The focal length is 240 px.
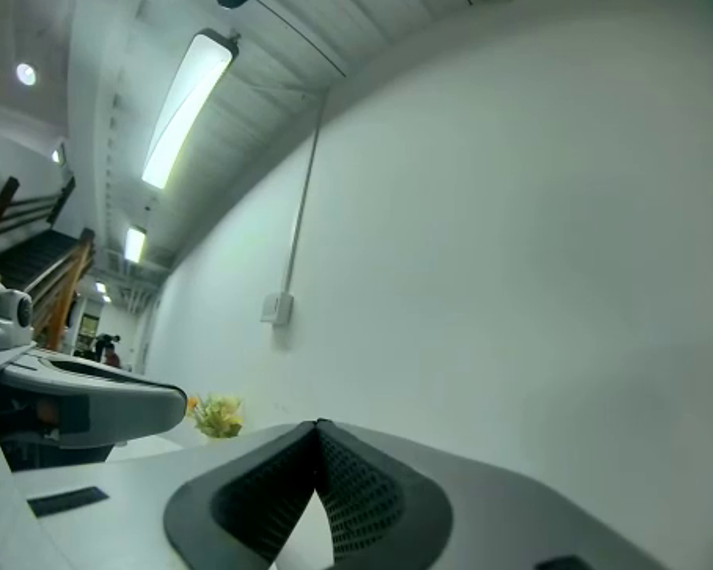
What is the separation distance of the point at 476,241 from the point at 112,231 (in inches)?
160.97

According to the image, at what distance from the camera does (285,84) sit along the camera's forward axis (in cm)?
107.2

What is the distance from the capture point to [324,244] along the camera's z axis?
642 mm

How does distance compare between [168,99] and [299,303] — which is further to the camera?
[168,99]

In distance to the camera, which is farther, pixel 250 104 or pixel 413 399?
pixel 250 104

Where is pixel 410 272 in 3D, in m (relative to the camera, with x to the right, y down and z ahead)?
(0.102, -0.024, 0.450)

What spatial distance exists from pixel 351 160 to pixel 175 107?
0.963 meters

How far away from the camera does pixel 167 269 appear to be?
9.587 feet

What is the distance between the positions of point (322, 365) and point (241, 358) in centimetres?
39.6

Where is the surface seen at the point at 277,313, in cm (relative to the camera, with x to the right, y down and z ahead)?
(-21.0, 7.5, 60.7)

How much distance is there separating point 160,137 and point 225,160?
62.6cm

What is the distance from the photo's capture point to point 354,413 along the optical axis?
1.355ft

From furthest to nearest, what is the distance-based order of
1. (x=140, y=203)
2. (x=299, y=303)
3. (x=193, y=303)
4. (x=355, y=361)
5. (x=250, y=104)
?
1. (x=140, y=203)
2. (x=193, y=303)
3. (x=250, y=104)
4. (x=299, y=303)
5. (x=355, y=361)

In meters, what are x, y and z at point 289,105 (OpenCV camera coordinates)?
(-0.365, -1.075, 1.201)

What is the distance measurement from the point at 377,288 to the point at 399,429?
264 millimetres

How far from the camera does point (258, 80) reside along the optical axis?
1033mm

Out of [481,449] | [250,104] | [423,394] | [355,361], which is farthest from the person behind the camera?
[250,104]

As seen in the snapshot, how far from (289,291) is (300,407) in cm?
32.3

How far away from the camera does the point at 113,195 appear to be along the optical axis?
1.702 m

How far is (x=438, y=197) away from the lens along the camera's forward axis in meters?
0.466

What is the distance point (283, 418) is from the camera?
1.696 feet

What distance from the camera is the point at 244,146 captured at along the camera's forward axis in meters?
1.445

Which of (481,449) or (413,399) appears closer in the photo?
(481,449)
